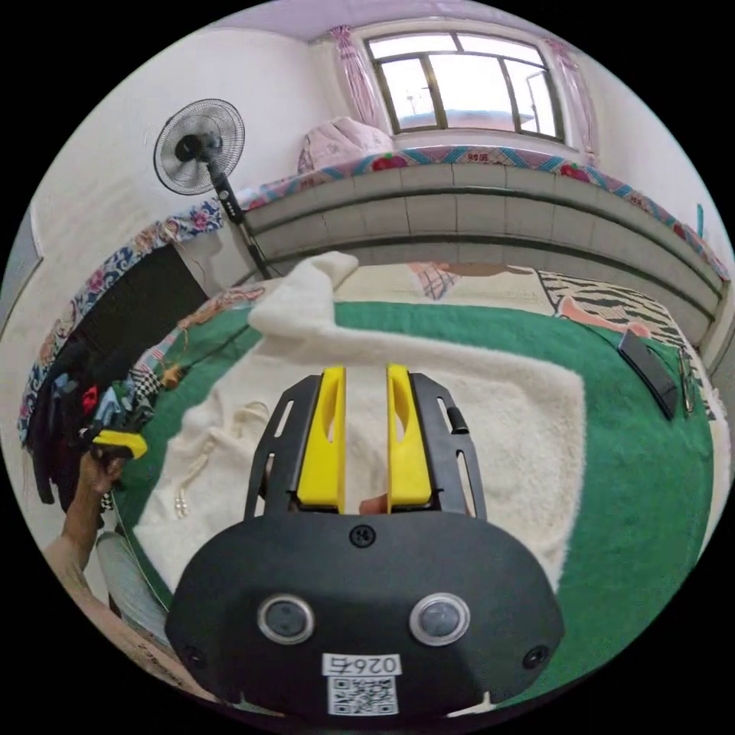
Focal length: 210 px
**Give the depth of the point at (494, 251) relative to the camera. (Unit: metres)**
0.887 metres

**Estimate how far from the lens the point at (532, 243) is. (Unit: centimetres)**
76.3 centimetres

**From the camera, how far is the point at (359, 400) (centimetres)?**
32.0 centimetres

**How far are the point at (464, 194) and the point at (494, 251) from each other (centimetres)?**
32.9 centimetres

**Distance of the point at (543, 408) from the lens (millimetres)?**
231 millimetres

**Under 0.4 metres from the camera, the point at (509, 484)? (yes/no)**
yes

